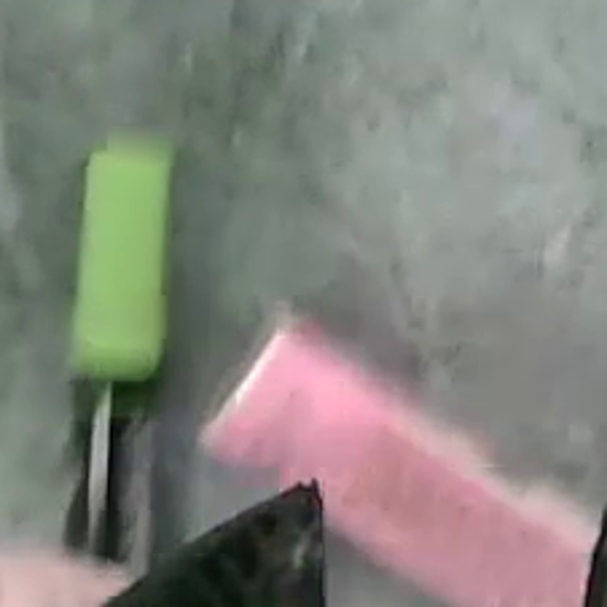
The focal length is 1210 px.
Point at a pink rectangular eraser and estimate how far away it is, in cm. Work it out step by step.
Pixel: (417, 498)
Opposite edges: (392, 573), (477, 448)
Size in the image = sqrt((477 - 392)^2 + (573 - 448)^2) = 151 px
Actual size ≈ 2.0 cm
Depth = focal length * actual size / size in the image = 1210 * 2.0 / 151 = 16.0 cm
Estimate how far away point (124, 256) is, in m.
0.152
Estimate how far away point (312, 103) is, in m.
0.155
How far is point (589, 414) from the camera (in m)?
0.165
